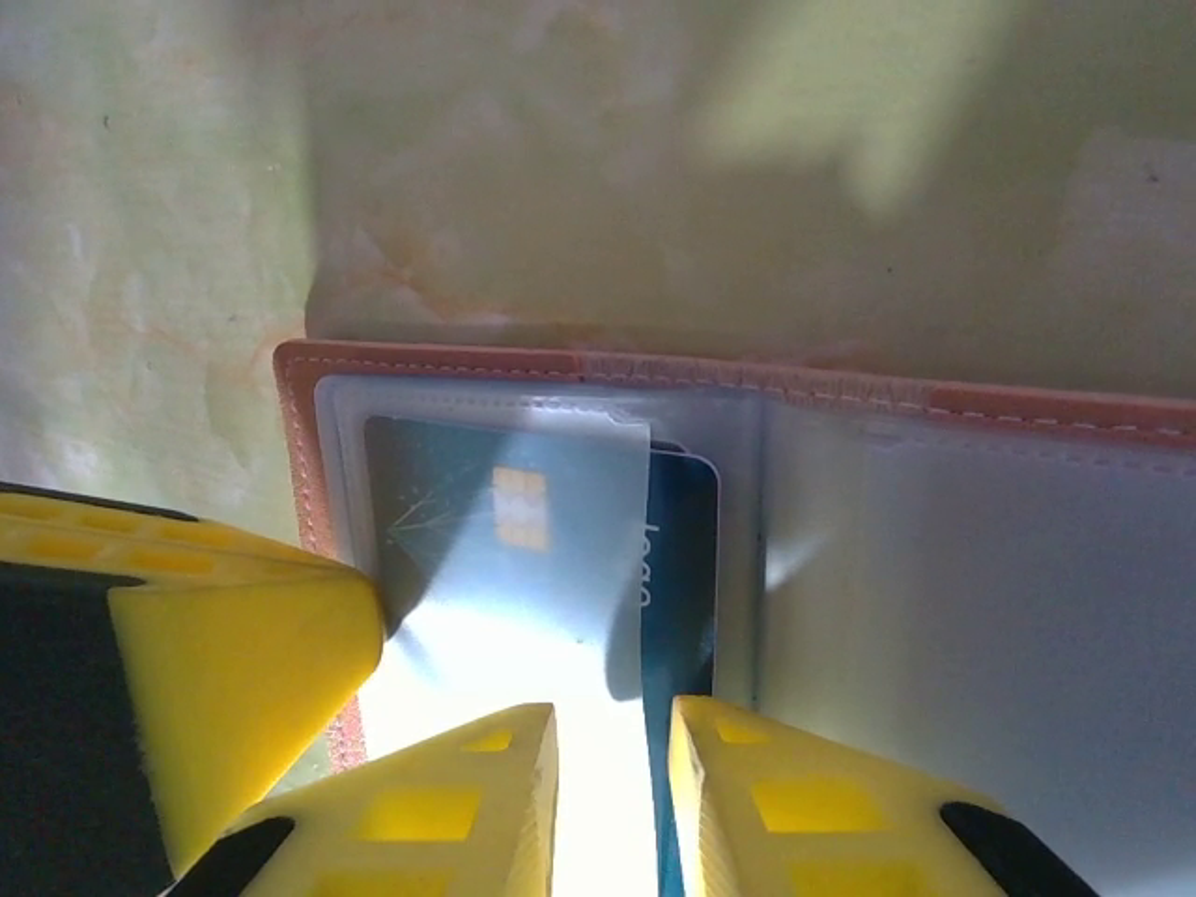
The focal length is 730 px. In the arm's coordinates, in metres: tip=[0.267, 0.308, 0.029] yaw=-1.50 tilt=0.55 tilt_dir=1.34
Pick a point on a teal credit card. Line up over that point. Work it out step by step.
Teal credit card: pixel (468, 505)
Going straight down, the gripper lands at: (650, 695)
Offset right in the image: about -0.029 m
Offset up in the image: about 0.024 m
Image right, in the arm's axes = (cos(yaw), sin(yaw)) = (cos(-1.50), sin(-1.50)) = (0.071, -0.997)
Image up, in the arm's axes = (-sin(yaw), cos(yaw)) = (0.997, 0.071)
Move = offset right * image right + offset up * image up = -0.029 * (0.071, -0.997) + 0.024 * (0.997, 0.071) = (0.022, 0.031) m
New position = tip + move = (0.267, 0.308) + (0.022, 0.031) = (0.289, 0.339) m
Distance to move = sqrt(0.022^2 + 0.031^2) = 0.038 m
Lined up before the move (within 0.02 m)? 0.038 >= 0.02, so no
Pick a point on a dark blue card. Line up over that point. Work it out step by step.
Dark blue card: pixel (684, 542)
Going straight down, the gripper lands at: (650, 695)
Offset right in the image: about 0.005 m
Offset up in the image: about 0.024 m
Image right, in the arm's axes = (cos(yaw), sin(yaw)) = (cos(-1.50), sin(-1.50)) = (0.071, -0.997)
Image up, in the arm's axes = (-sin(yaw), cos(yaw)) = (0.997, 0.071)
Move = offset right * image right + offset up * image up = 0.005 * (0.071, -0.997) + 0.024 * (0.997, 0.071) = (0.024, -0.003) m
New position = tip + move = (0.267, 0.308) + (0.024, -0.003) = (0.291, 0.305) m
Distance to move = sqrt(0.024^2 + (-0.003)^2) = 0.024 m
Lined up before the move (within 0.02 m)? 0.024 >= 0.02, so no
